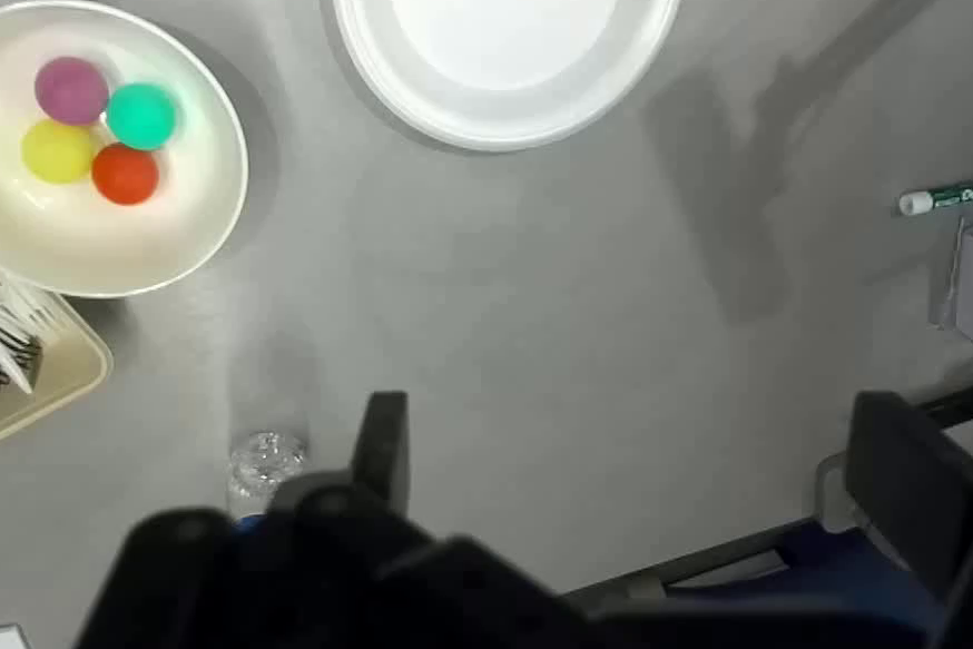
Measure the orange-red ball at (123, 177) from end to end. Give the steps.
Physical size: about 3.4 cm
Opposite edges: (116, 203), (132, 150)
Size in the image = sqrt((132 - 116)^2 + (203 - 150)^2) = 55 px
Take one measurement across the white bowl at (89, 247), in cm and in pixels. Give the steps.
Physical size: about 17.2 cm
Opposite edges: (14, 274), (141, 19)
Size in the image = sqrt((141 - 14)^2 + (274 - 19)^2) = 285 px
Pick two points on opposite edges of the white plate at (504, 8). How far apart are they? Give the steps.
Physical size: about 21.3 cm
Opposite edges: (341, 31), (667, 31)
Size in the image = 667 - 341 = 326 px
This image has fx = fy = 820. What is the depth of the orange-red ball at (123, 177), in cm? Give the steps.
Distance from the camera = focal length * physical size / size in the image = 820 * 3.4 / 55 = 50.7 cm
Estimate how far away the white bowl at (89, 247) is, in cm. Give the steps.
Distance from the camera = focal length * physical size / size in the image = 820 * 17.2 / 285 = 49.5 cm
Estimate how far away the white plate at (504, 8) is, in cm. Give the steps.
Distance from the camera = focal length * physical size / size in the image = 820 * 21.3 / 326 = 53.6 cm
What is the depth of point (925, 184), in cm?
67.1
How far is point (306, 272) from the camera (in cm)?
60.0
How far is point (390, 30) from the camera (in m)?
0.519
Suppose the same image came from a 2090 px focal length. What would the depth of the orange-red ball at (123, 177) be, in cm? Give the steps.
Distance from the camera = focal length * physical size / size in the image = 2090 * 3.4 / 55 = 129.2 cm
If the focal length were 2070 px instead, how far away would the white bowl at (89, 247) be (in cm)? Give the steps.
Distance from the camera = focal length * physical size / size in the image = 2070 * 17.2 / 285 = 124.9 cm
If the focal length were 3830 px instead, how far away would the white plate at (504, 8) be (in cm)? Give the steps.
Distance from the camera = focal length * physical size / size in the image = 3830 * 21.3 / 326 = 250.2 cm
